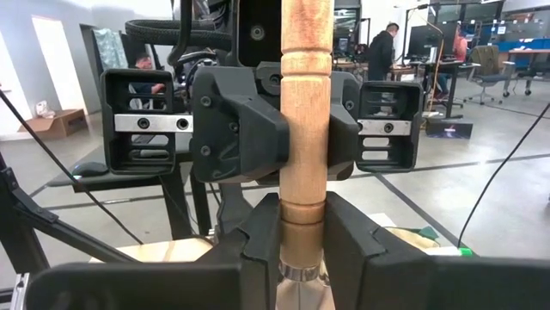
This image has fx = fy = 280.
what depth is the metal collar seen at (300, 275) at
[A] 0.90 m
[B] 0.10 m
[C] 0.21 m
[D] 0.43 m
[B] 0.10 m

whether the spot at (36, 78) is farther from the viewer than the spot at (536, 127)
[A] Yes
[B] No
[A] Yes

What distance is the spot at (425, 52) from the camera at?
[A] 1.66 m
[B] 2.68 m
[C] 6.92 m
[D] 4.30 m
[D] 4.30 m

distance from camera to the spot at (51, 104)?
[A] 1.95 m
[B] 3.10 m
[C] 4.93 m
[C] 4.93 m

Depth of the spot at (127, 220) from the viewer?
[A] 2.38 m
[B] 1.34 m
[A] 2.38 m

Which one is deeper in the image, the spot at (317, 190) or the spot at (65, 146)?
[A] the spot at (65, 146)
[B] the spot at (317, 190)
[A] the spot at (65, 146)

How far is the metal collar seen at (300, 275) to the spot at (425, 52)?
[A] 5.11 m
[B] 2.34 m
[A] 5.11 m

